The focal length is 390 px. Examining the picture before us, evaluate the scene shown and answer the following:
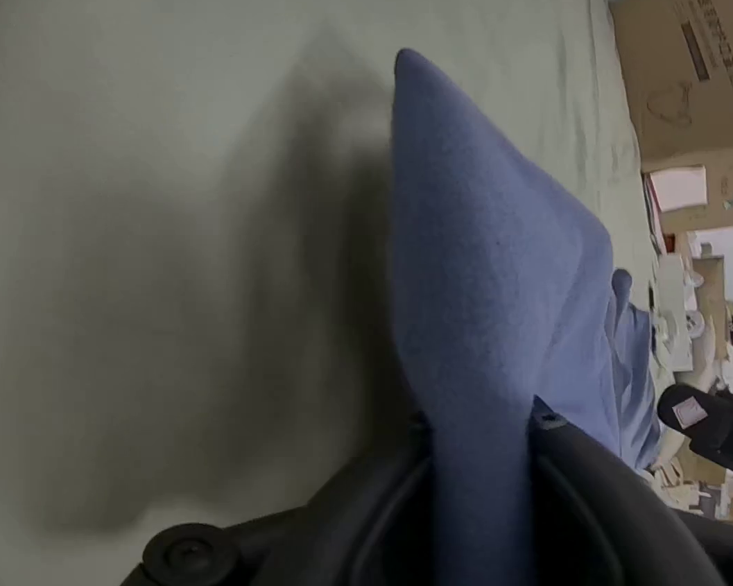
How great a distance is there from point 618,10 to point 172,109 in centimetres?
125.7

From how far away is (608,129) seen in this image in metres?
0.43

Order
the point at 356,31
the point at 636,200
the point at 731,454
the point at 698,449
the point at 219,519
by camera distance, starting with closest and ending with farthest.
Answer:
1. the point at 219,519
2. the point at 356,31
3. the point at 731,454
4. the point at 698,449
5. the point at 636,200

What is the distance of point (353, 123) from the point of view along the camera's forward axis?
4.96 inches

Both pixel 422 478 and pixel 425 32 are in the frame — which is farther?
pixel 425 32

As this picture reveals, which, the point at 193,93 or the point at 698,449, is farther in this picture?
the point at 698,449

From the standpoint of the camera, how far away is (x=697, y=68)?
0.59 m

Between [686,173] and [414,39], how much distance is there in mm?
890

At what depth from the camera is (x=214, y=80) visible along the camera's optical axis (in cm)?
9.2

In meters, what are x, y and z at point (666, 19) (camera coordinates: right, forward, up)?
(0.756, 0.649, 0.734)

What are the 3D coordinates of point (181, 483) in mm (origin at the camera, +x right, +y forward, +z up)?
(-47, 85, -45)

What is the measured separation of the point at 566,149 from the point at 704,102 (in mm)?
721

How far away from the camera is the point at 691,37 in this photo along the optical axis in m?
0.60

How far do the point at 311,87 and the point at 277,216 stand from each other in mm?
43

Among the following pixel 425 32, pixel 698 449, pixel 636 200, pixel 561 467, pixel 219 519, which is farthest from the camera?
pixel 636 200

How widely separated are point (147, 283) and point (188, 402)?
0.03m

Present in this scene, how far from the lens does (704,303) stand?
4.356 feet

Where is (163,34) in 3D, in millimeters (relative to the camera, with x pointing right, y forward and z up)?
(-57, 80, 60)

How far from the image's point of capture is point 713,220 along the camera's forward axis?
2.794 ft

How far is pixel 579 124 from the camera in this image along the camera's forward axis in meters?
0.31

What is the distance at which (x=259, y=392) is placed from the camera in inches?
4.05

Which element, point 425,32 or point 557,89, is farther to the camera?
point 557,89

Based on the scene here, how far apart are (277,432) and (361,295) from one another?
1.96 inches
